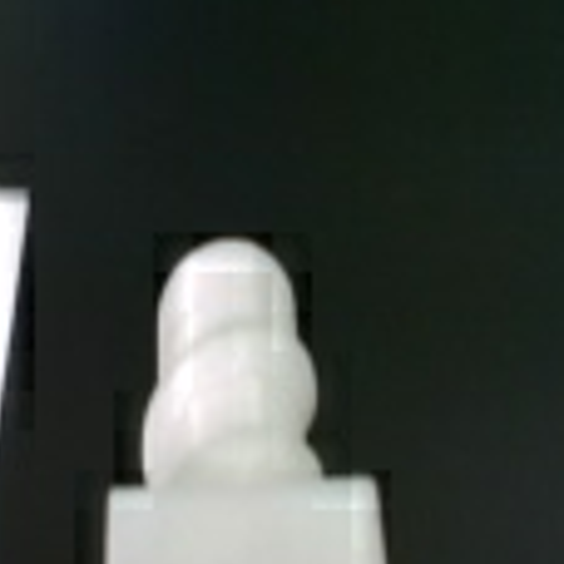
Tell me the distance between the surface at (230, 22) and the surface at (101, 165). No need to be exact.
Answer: 2 in
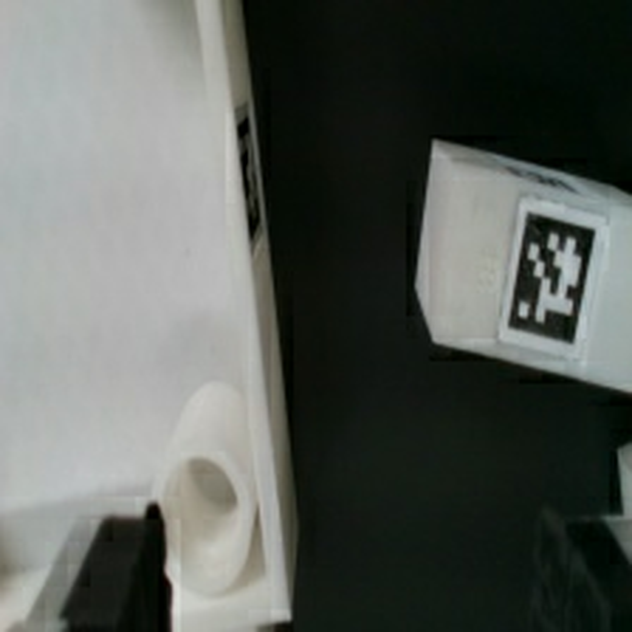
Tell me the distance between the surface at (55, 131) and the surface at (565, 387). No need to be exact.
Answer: 7 in
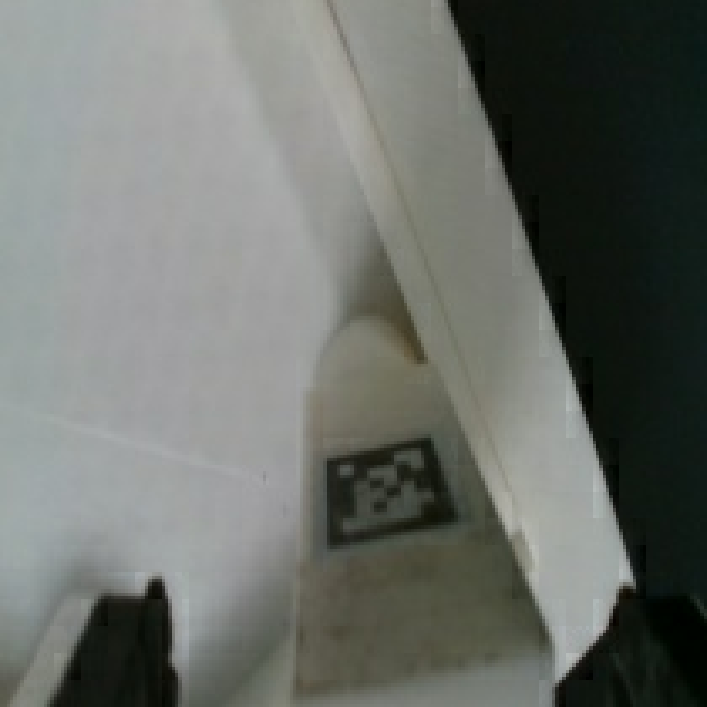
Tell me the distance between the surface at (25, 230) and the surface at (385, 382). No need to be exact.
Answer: 4 in
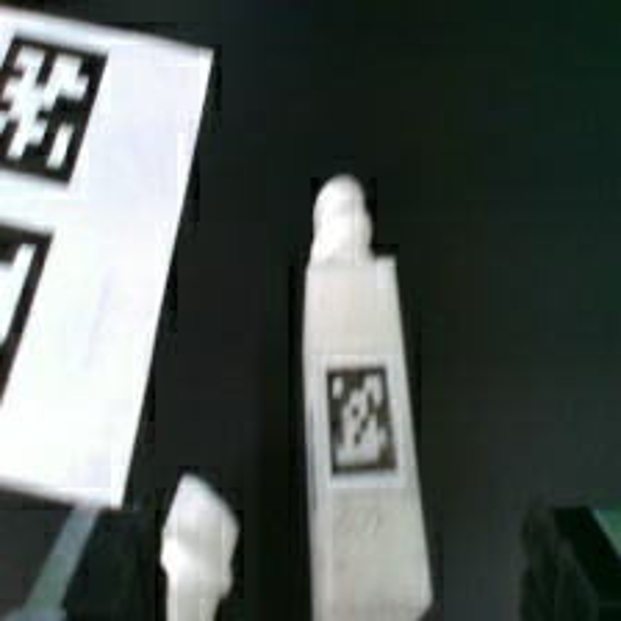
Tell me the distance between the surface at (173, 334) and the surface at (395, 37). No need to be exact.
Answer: 6 in
